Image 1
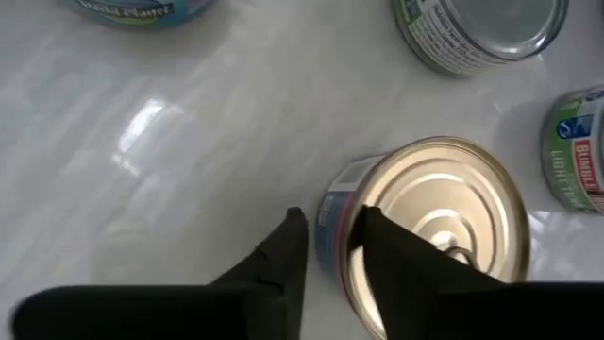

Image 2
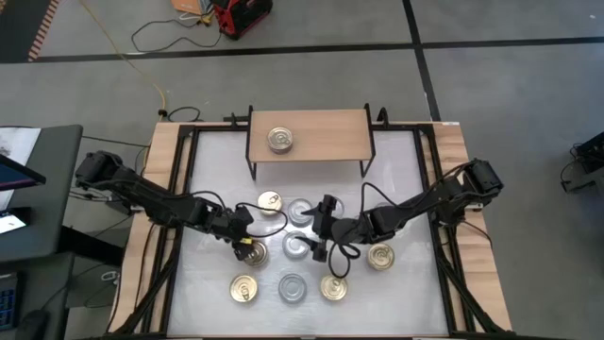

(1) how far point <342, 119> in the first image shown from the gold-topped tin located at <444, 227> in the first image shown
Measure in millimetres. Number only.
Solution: 59
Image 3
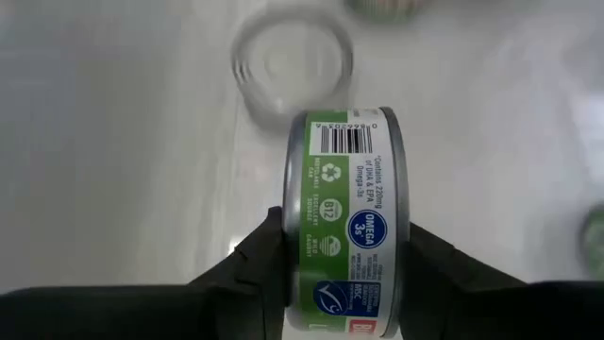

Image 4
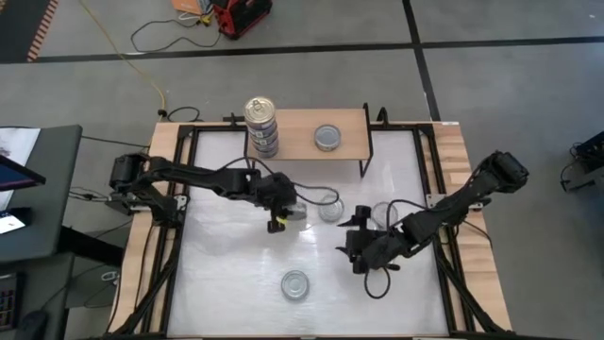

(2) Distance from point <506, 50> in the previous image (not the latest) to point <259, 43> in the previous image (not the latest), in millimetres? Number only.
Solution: 206
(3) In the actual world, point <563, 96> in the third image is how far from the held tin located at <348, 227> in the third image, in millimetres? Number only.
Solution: 267
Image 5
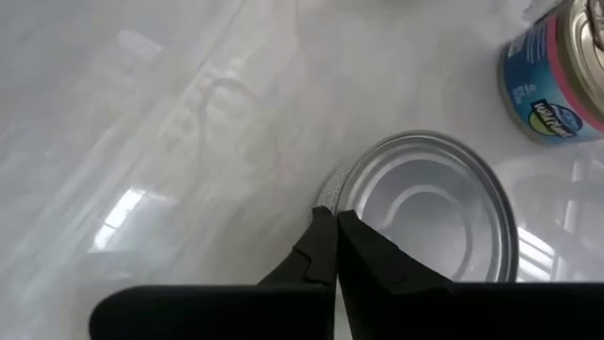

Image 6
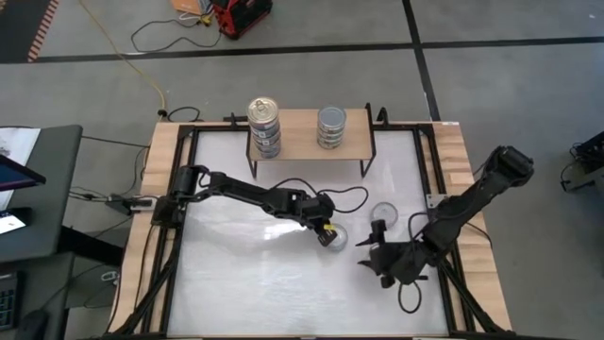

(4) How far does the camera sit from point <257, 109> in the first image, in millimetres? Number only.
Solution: 122
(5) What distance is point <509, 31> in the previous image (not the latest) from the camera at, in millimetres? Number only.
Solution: 162
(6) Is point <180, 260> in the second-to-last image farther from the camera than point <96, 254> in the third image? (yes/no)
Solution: No
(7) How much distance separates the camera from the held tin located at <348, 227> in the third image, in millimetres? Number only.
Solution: 78
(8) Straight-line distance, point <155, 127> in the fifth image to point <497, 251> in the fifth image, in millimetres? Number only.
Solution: 143
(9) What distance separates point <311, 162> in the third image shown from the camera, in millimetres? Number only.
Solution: 85
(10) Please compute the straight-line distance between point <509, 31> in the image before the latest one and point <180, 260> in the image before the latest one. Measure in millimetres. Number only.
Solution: 194
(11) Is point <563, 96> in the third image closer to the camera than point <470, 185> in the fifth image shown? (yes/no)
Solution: No
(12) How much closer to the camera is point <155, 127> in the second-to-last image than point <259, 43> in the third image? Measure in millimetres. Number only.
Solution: 145
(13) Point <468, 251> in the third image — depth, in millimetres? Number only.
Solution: 208
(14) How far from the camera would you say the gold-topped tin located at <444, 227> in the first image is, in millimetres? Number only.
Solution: 101
